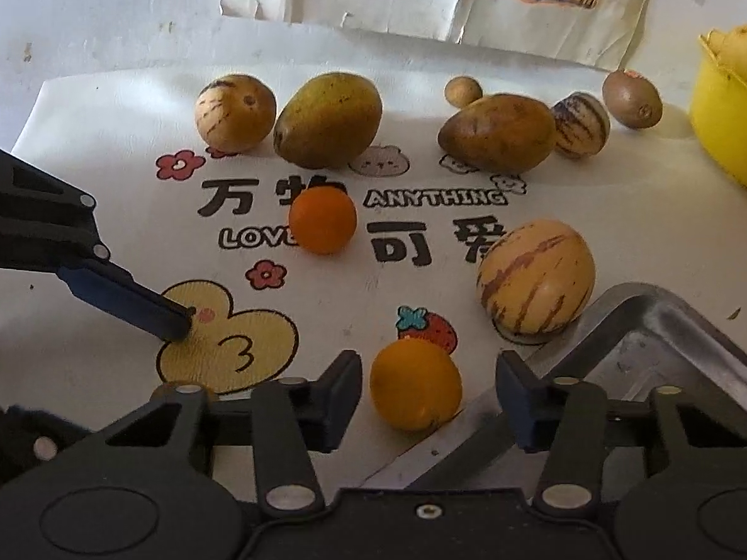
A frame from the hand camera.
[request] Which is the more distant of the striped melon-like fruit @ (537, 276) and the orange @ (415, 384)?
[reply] The striped melon-like fruit.
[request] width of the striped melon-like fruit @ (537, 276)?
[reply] ~5.2cm.
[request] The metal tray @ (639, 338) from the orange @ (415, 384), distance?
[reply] ~13.1cm.
